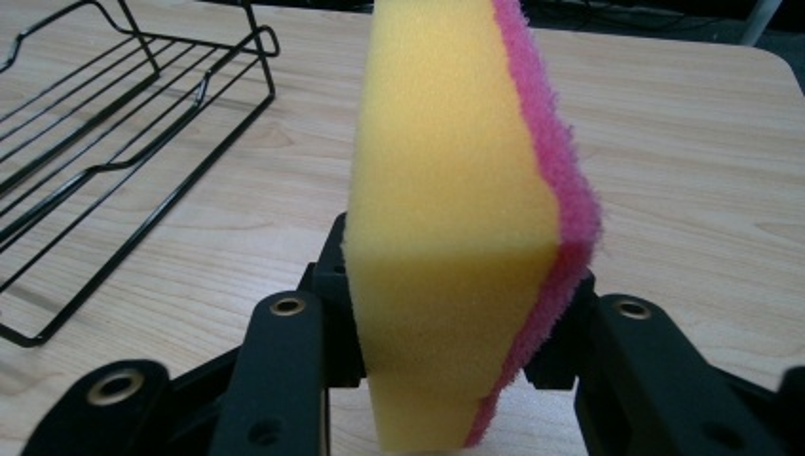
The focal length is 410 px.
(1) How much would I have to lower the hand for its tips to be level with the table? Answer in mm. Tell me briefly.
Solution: The tips are 70 mm up.
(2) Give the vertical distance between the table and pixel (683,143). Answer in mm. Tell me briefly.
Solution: It's 0 mm up.
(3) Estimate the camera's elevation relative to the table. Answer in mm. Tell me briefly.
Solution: It's 162 mm up.
